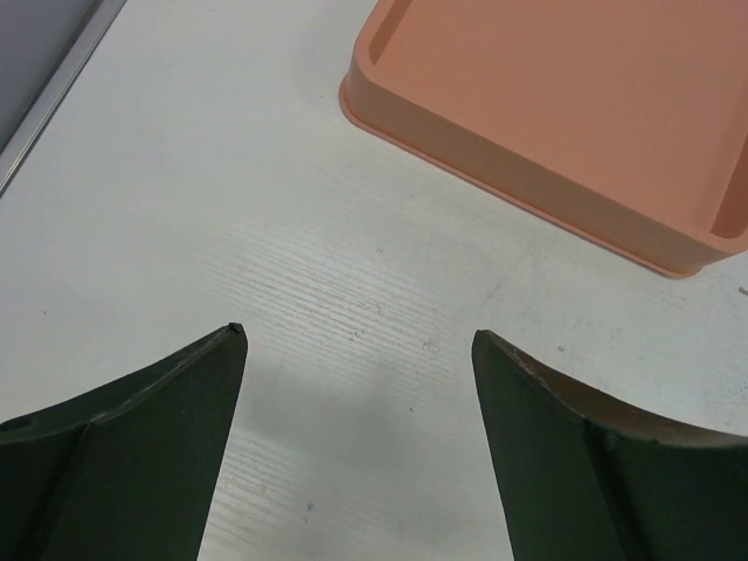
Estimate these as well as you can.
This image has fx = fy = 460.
The axial distance from the jaws to the tray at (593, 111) is 0.157m.
